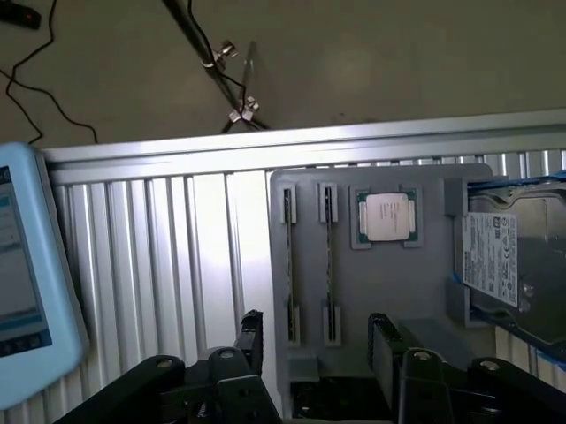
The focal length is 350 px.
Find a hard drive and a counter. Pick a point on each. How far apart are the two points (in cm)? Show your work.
Hard drive: pixel (500, 256), depth ~ 24.3 cm
Counter: pixel (160, 256), depth ~ 33.4 cm
Offset across the image ~ 27.0 cm
Depth offset = 33.4 - 24.3 = 9.1 cm
Distance = sqrt(offset across the image**2 + depth offset**2) = sqrt(27.0**2 + 9.1**2) = 28.5 cm
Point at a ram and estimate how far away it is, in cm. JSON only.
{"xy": [329, 266], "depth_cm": 31.8}
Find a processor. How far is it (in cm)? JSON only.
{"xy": [386, 216], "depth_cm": 30.9}
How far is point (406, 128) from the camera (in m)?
0.327
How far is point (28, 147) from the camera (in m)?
0.302
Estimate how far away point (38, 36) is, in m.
1.203
